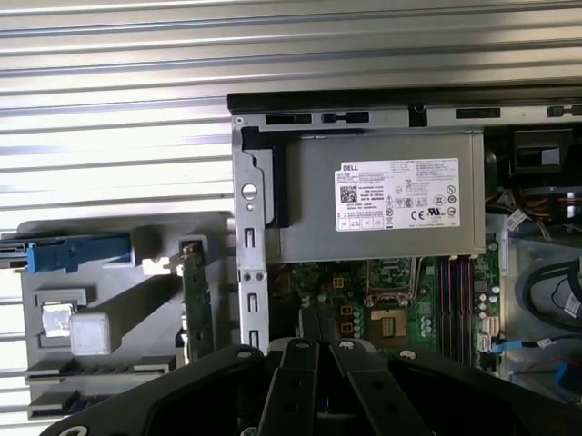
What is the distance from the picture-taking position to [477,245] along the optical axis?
0.23 m

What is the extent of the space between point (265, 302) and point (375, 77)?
0.897ft

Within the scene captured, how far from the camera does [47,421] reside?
0.39 m

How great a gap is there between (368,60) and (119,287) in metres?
0.35

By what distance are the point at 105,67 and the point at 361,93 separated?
0.30 m

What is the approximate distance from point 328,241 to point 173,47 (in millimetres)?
282

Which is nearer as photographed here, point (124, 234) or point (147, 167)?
point (124, 234)

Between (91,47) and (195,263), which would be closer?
(195,263)

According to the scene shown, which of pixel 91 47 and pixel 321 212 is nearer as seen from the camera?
pixel 321 212

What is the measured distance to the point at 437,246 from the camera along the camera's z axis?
0.23 metres

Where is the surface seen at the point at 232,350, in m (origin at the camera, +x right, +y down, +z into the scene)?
(-0.019, 0.040, 0.113)

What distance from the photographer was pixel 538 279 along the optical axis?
0.38 meters

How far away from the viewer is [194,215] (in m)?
0.38

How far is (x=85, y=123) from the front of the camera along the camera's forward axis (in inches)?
14.68

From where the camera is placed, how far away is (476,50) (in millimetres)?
369

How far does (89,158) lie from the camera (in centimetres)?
37.5

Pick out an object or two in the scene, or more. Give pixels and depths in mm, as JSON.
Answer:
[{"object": "thin bluish strip", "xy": [77, 400], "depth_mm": 378}]

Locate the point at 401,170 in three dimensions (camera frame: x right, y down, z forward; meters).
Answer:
(0.068, -0.032, 0.223)
